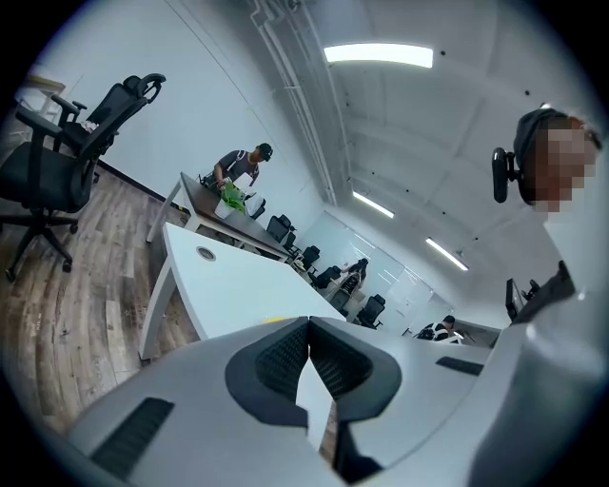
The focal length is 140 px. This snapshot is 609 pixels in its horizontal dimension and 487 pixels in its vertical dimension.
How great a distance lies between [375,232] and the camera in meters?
4.198

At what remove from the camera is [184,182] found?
85.3 centimetres

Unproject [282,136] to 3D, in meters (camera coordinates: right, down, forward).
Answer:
(-0.533, -2.323, 2.622)

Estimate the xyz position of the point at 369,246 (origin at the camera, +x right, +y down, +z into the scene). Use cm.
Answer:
(188.8, 5.5, 414.2)

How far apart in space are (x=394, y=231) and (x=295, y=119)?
4.030 m

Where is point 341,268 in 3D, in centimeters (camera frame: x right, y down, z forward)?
(102.2, 71.5, 422.7)

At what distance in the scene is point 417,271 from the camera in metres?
3.480

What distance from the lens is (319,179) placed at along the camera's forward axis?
14.190 ft

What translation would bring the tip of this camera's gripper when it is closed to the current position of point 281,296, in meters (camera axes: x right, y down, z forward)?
(-0.111, 0.151, 0.438)

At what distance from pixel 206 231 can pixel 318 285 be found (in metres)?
2.970

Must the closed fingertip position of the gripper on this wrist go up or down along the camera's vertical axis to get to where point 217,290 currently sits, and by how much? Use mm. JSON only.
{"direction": "down", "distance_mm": 54}

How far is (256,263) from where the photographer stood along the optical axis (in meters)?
0.650

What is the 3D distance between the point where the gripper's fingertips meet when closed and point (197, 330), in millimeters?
232

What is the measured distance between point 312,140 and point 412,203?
288.4 cm

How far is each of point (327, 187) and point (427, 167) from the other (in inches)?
104.78

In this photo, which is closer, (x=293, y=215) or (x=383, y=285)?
(x=383, y=285)

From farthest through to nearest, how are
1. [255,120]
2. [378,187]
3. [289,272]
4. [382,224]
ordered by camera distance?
[382,224]
[378,187]
[255,120]
[289,272]

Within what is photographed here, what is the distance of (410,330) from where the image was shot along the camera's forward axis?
309.2 centimetres

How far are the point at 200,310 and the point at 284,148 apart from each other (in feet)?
11.480

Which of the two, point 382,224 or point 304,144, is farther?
point 382,224

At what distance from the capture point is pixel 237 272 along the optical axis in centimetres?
44.7

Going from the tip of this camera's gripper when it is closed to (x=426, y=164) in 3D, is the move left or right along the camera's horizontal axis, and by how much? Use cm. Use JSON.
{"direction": "right", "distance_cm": 247.2}

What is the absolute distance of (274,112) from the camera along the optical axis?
7.120ft

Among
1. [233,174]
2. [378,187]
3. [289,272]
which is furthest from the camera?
[378,187]

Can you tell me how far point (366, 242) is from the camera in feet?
13.855

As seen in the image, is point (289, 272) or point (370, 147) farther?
point (370, 147)

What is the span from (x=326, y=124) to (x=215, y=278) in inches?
151.24
